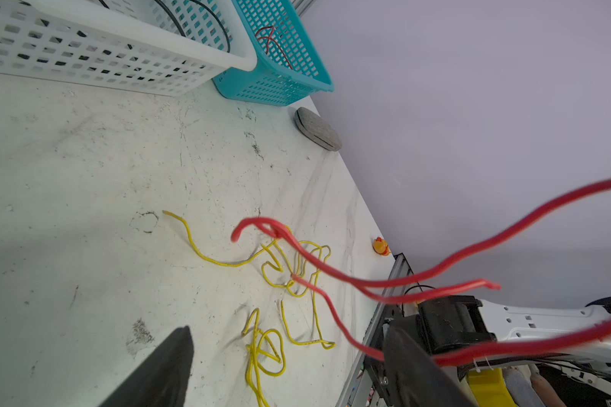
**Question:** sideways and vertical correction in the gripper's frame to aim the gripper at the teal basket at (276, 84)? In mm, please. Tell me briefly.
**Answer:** Move 18 mm left and 53 mm up.

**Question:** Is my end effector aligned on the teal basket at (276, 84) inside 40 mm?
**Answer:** Nope

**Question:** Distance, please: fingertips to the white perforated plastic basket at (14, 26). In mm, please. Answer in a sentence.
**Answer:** The separation between the fingertips and the white perforated plastic basket at (14, 26) measures 228 mm.

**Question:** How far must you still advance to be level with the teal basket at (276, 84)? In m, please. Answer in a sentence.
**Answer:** For the fingertips to be even with the teal basket at (276, 84), the arm must advance 0.373 m.

